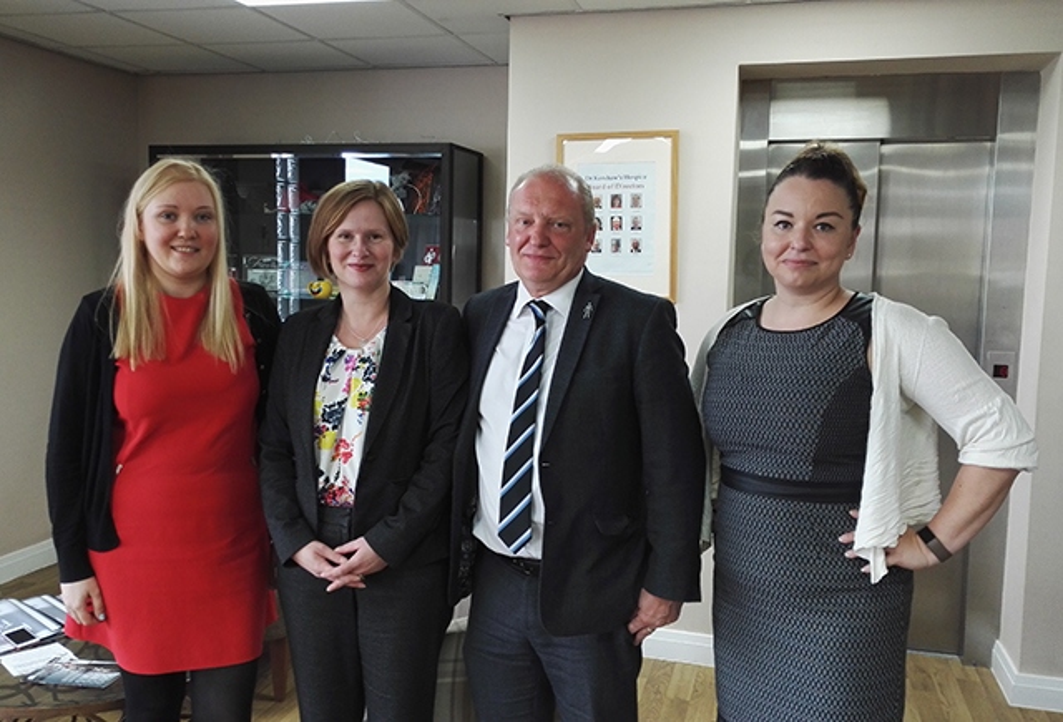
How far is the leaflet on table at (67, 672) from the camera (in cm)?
229.9
